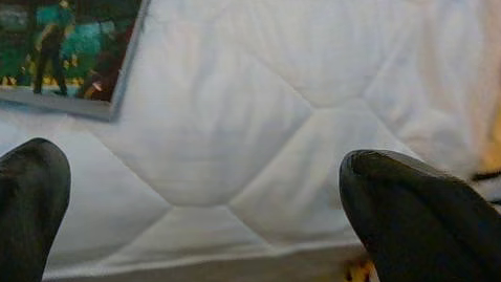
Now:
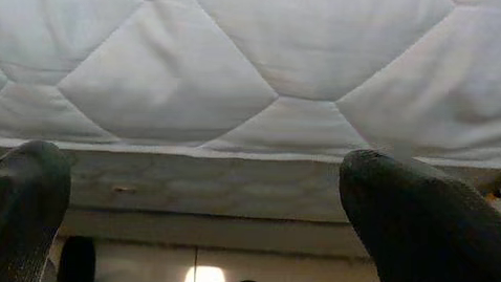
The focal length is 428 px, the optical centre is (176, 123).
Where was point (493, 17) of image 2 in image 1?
[345, 117]
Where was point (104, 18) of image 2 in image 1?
out of view
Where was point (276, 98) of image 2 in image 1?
[170, 208]
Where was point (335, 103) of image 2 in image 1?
[227, 206]
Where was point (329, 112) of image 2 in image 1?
[223, 215]
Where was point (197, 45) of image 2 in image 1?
[84, 167]
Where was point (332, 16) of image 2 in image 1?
[213, 127]
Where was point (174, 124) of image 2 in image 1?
[68, 248]
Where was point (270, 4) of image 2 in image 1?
[154, 121]
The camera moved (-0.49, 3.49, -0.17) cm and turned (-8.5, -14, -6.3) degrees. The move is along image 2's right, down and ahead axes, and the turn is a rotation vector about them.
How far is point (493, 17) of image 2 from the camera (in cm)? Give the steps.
Match in image 1: (345, 117)
Lens distortion: small
Corrected for the turn = (345, 117) rotated by (8.5, 14, 6.3) degrees = (488, 75)
Shift in y = 75 - 17 = 58 px
Pixels from centre = 75 - 123 = -48 px
Depth = (focal length * move down - pixels from centre * move ahead) / shift = (428 * 3.49 - (-48) * (-0.17)) / 58 = (1493.72 - 8.16) / 58 = 1485.56 / 58 = 25.6 cm
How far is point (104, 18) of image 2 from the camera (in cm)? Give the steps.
Match in image 1: out of view, so can't triangulate
Depth: about 28.7 cm
